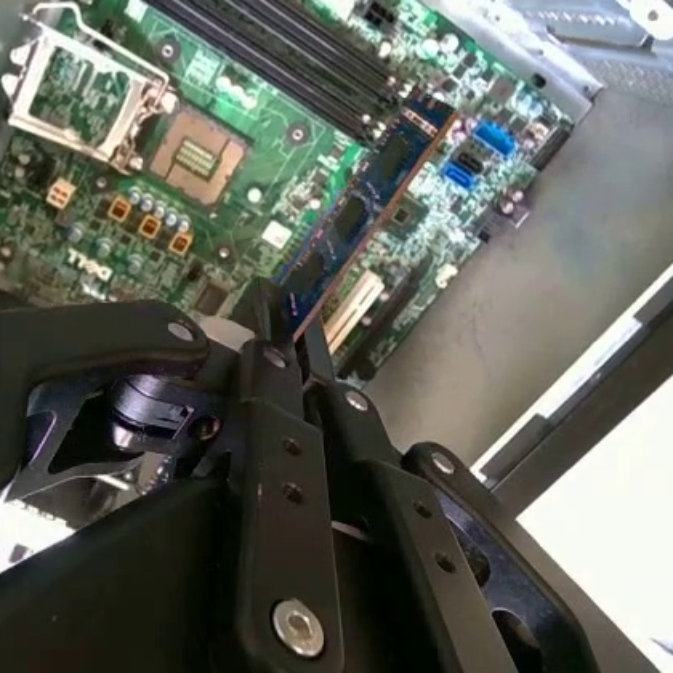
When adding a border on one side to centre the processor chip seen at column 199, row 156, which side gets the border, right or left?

left

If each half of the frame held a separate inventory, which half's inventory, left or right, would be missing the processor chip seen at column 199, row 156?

right

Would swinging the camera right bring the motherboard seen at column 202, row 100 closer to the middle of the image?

no

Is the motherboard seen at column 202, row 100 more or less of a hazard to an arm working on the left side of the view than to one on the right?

more

